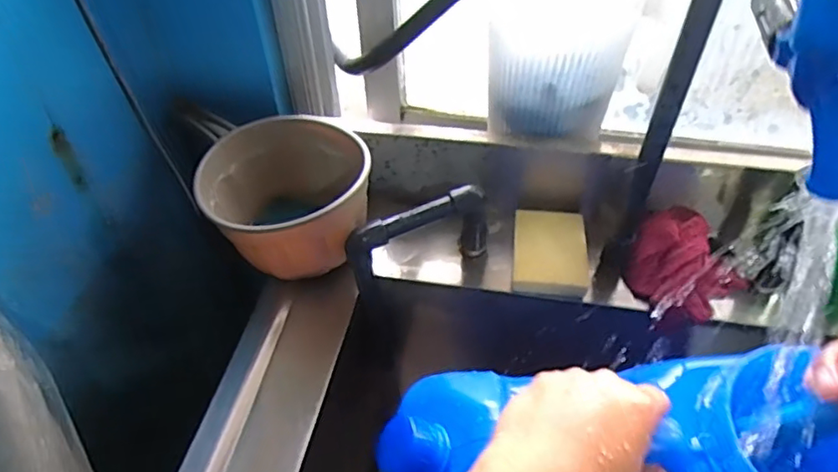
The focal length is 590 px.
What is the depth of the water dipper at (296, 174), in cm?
61.8
